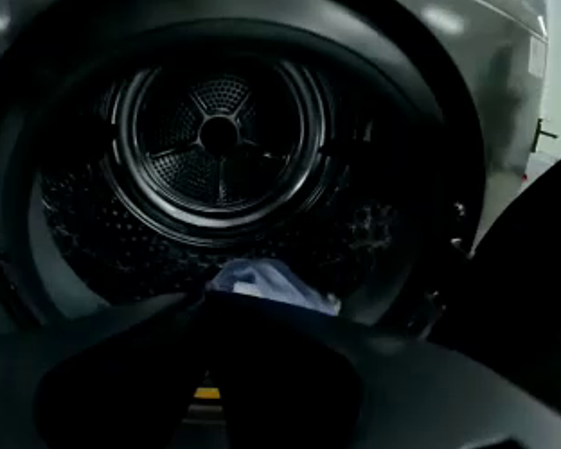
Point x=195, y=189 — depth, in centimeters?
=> About 63.2 centimeters.
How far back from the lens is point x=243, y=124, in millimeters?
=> About 589 millimeters.
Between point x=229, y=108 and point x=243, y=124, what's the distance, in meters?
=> About 0.050 meters.
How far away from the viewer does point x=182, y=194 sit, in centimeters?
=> About 62.7 centimeters.
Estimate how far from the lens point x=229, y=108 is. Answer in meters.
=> About 0.567 meters.
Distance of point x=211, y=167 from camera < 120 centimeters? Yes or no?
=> Yes.
